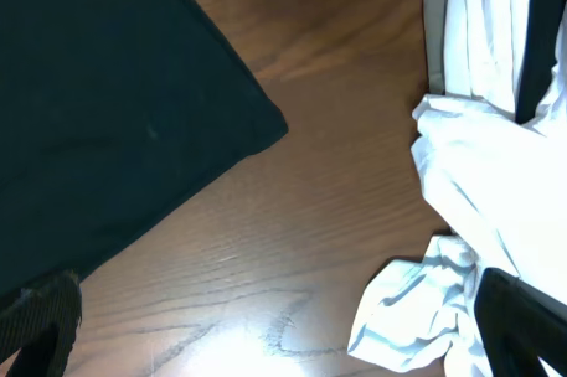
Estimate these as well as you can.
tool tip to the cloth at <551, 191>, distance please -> Approximately 27.5 cm.
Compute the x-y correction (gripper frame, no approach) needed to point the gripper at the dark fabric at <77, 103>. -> The gripper should go 17.6 cm to the left and 3.6 cm down.
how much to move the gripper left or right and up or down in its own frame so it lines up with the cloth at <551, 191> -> The alignment correction needed for the cloth at <551, 191> in the tool frame is 19.6 cm to the right and 7.3 cm down.
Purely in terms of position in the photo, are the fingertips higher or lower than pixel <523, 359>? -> In the photo, the fingertips appear higher than pixel <523, 359>.
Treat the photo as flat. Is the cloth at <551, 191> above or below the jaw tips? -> The cloth at <551, 191> appears above the jaw tips in the photo.
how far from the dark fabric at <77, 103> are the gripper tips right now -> 32.0 cm in a straight line.
